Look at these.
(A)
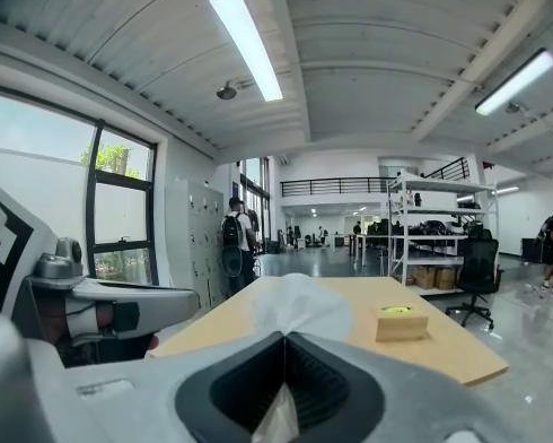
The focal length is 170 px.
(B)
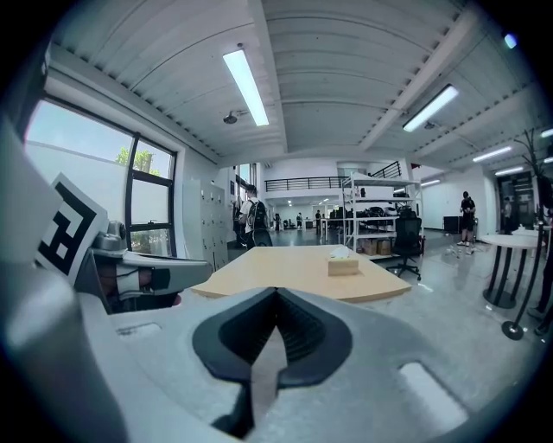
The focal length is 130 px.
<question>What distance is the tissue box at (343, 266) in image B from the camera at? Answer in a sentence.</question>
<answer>It's 60 cm away.</answer>
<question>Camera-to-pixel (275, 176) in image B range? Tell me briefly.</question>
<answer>516 cm, roughly.</answer>
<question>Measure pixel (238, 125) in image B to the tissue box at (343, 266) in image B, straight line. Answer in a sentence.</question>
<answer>I get 274 cm.</answer>
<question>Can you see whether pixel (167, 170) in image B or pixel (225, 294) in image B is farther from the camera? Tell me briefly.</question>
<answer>Pixel (167, 170) in image B.</answer>
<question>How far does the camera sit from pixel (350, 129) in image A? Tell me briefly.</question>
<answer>About 269 cm.</answer>
